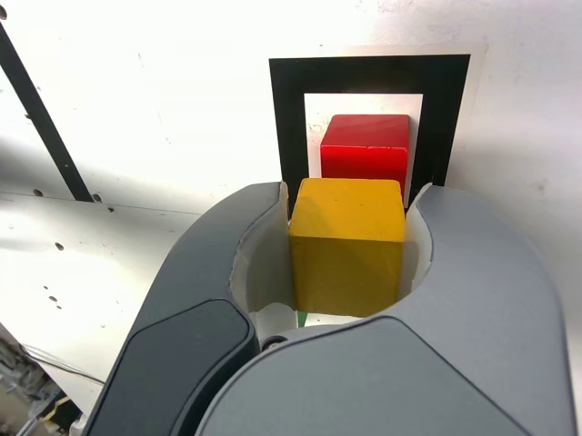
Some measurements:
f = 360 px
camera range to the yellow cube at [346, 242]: 11.6cm
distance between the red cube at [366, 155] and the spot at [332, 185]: 3.1cm
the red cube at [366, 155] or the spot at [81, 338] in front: the red cube at [366, 155]
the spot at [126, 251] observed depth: 32.4cm
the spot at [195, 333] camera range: 6.9cm
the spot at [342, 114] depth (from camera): 19.2cm
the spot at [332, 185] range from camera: 14.0cm
